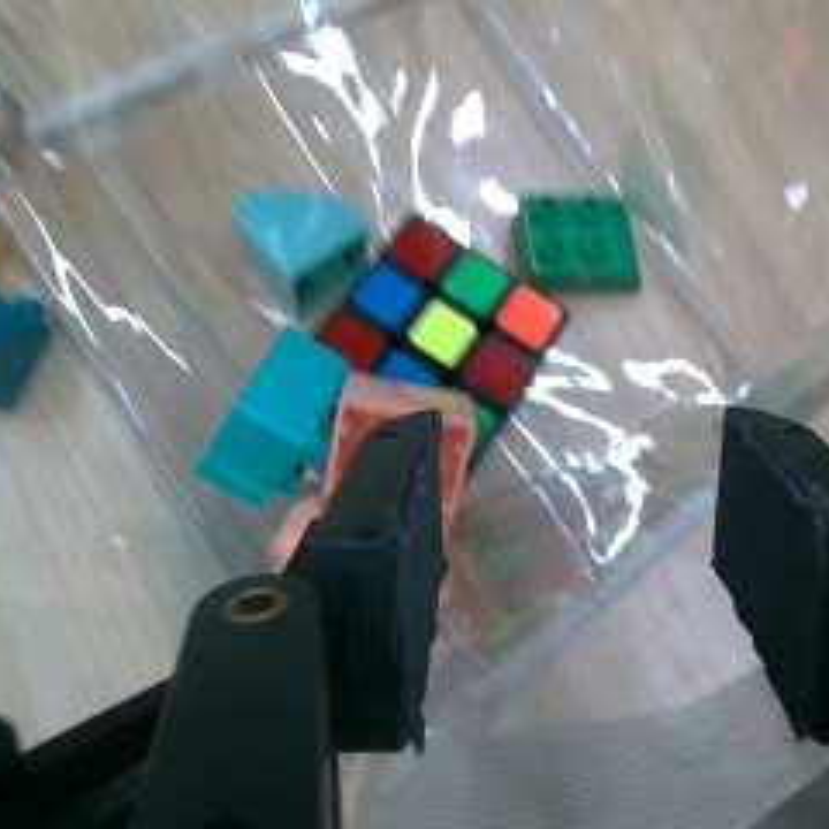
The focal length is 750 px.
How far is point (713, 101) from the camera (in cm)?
33.1
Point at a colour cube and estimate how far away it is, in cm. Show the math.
Location: (447, 322)
Opposite edges: (367, 275), (528, 383)
Size in pixels = √((528 − 367)² + (383 − 275)²) = 194 px
True size ≈ 5.3 cm
Depth = focal length × true size / size in pixels = 750 × 5.3 / 194 = 20.5 cm
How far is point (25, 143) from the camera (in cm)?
23.6
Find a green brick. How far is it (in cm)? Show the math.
Location: (578, 240)
Opposite edges: (512, 243), (633, 243)
Size in pixels = 633 − 512 = 121 px
True size ≈ 4.4 cm
Depth = focal length × true size / size in pixels = 750 × 4.4 / 121 = 27.3 cm
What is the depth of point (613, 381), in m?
0.279
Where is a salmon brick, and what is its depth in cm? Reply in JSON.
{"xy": [374, 395], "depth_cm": 18.3}
